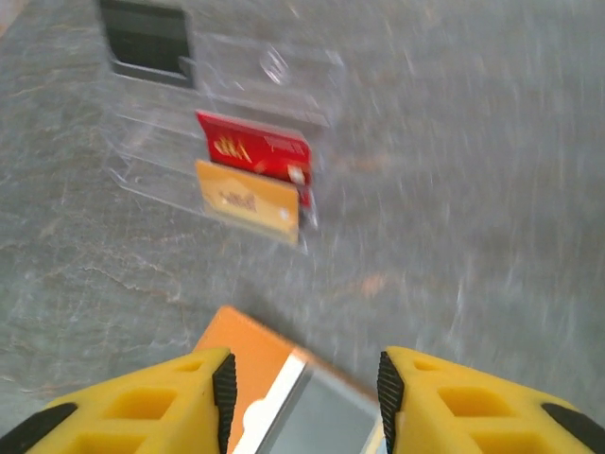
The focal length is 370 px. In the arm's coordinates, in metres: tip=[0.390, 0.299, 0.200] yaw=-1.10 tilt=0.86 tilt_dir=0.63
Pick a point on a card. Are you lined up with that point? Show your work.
Card: at (271, 151)
Spot straight below the gripper: (356, 371)
Error right in the picture ≈ -0.046 m
Error up in the picture ≈ 0.141 m
Picture right, in the arm's axes = (cos(yaw), sin(yaw)) = (cos(-1.10), sin(-1.10)) = (0.454, -0.891)
Picture up, in the arm's axes = (-sin(yaw), cos(yaw)) = (0.891, 0.454)
Move = error right * picture right + error up * picture up = -0.046 * (0.454, -0.891) + 0.141 * (0.891, 0.454) = (0.105, 0.105) m
Target = tip + move = (0.390, 0.299) + (0.105, 0.105) = (0.495, 0.404) m
Length of the move = sqrt(0.105^2 + 0.105^2) = 0.148 m
Lined up (within 0.02 m)? 0.148 >= 0.02, so no
